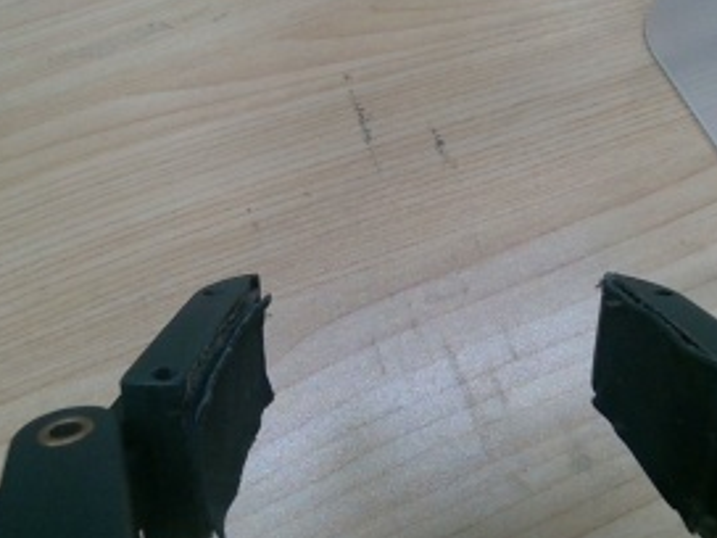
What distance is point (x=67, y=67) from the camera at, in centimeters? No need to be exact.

22 cm

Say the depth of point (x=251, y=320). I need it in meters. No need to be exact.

0.09 m

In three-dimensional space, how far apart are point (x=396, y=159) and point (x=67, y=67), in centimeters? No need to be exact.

13 cm

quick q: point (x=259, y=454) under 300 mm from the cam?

Yep

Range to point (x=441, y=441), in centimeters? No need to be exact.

15 cm

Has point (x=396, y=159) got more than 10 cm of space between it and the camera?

Yep

